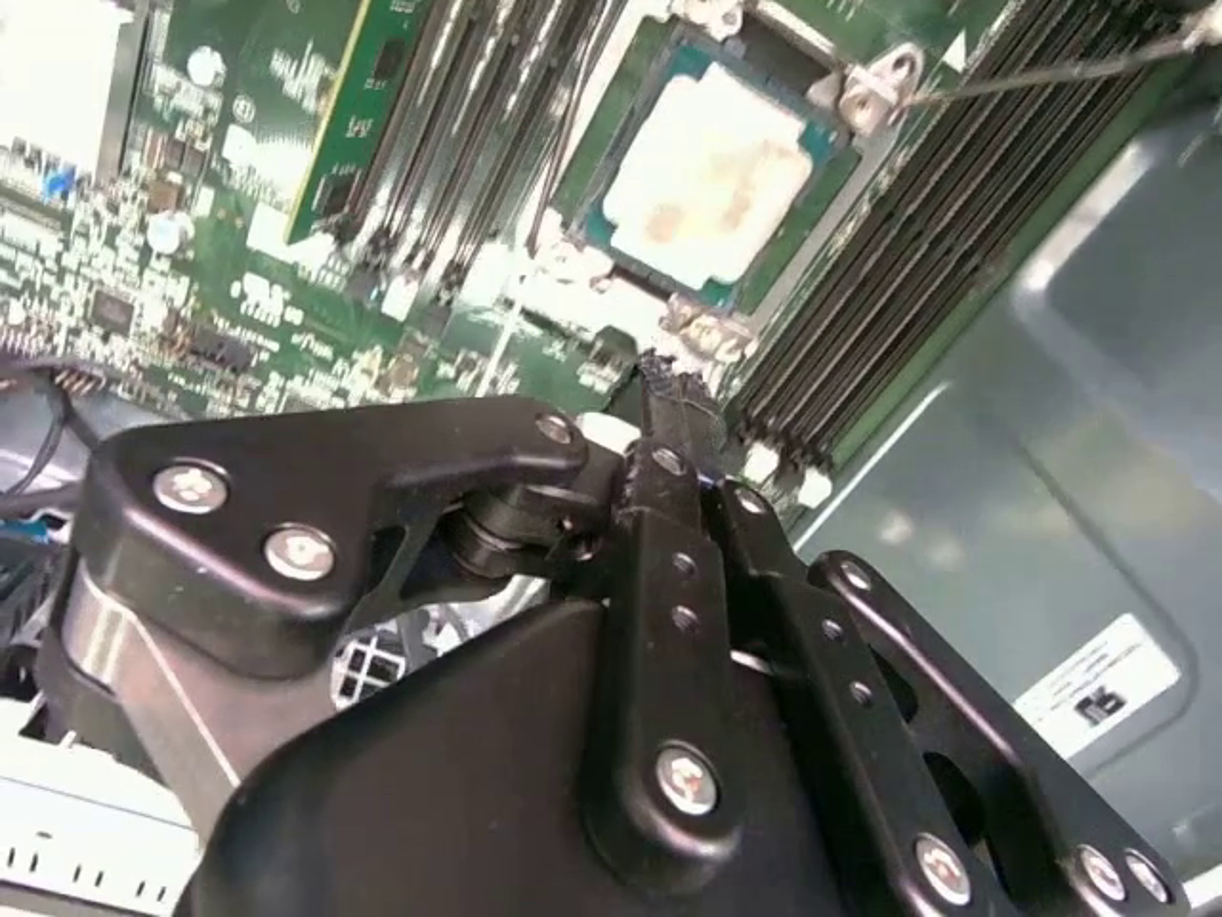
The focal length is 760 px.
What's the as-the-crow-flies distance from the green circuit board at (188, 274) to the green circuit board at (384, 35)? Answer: 9.6 centimetres
